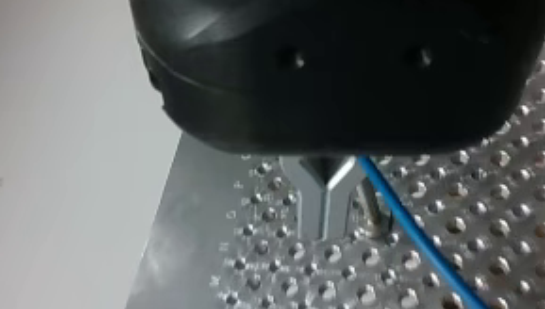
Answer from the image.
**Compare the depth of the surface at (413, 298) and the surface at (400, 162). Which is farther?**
surface at (400, 162)

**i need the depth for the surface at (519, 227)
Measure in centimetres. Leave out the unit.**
28.1

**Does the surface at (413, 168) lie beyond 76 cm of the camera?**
Nope

